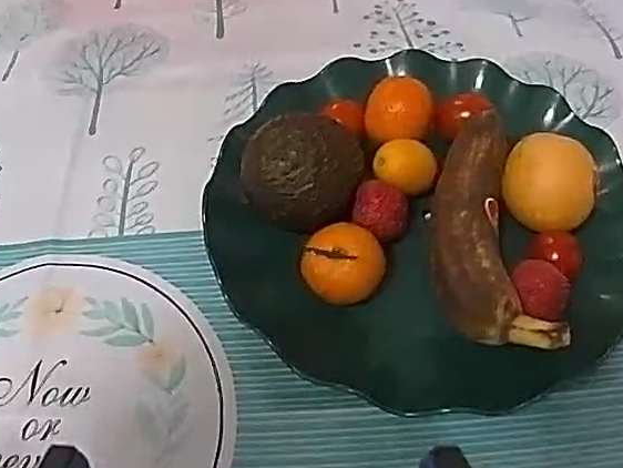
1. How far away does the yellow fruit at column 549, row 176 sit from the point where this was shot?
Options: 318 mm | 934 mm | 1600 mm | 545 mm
318 mm
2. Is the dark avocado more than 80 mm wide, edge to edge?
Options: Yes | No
No
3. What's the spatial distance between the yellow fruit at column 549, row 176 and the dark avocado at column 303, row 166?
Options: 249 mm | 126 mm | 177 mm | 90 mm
126 mm
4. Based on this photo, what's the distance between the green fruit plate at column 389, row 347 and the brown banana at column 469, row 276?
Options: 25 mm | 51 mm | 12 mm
51 mm
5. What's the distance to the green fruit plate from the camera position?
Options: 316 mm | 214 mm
316 mm
